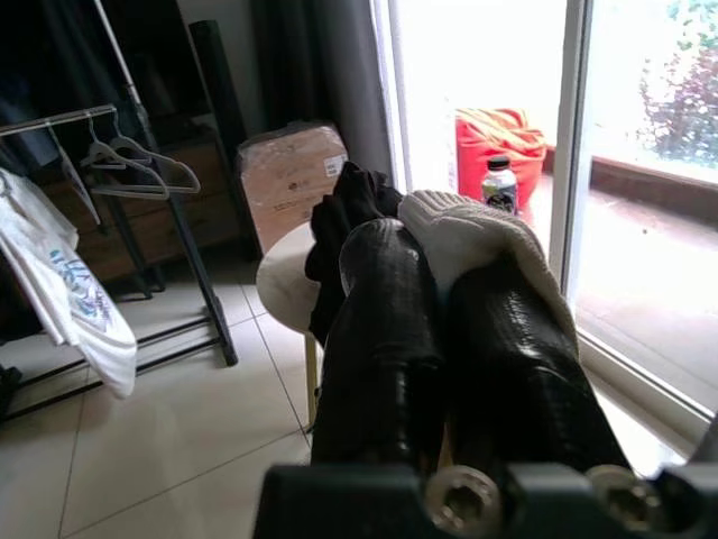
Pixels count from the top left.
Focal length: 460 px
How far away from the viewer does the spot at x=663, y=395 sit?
Around 92.9 centimetres.
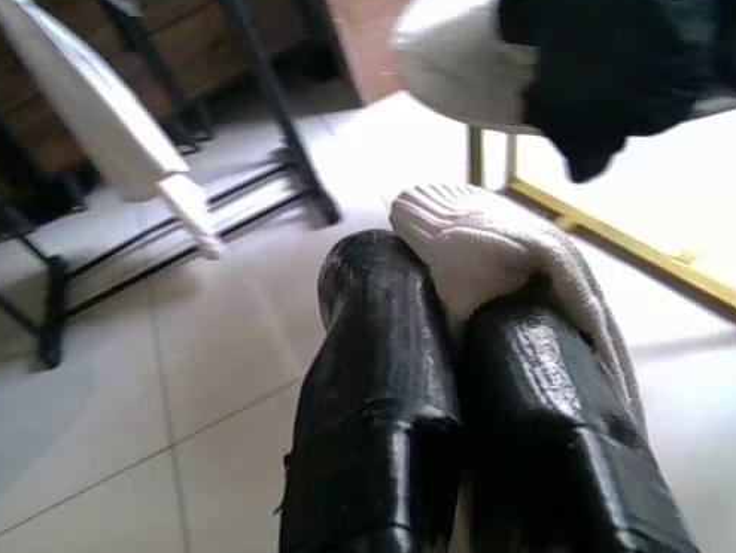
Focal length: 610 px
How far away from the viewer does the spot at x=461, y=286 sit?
Around 7.1 centimetres.
